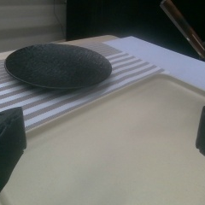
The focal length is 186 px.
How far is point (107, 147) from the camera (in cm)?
23.2
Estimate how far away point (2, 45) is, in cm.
146.8
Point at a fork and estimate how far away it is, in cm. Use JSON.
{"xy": [192, 38], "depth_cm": 24.1}
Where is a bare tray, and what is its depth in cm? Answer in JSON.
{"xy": [115, 144], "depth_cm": 23.8}
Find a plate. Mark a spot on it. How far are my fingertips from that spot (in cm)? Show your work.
Where the fingertips would meet: pixel (107, 114), depth ≈ 11.4 cm
Plate: pixel (57, 65), depth ≈ 39.5 cm
Forward = object depth - fingertip depth = 39.5 - 11.4 = 28.1 cm
Right of the fingertips ≈ -8.2 cm
Down from the fingertips ≈ -8.7 cm
Straight-line distance = √(forward² + right² + down²) = √(28.1² + (-8.2)² + (-8.7)²) = 30.5 cm
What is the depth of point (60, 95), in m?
0.32
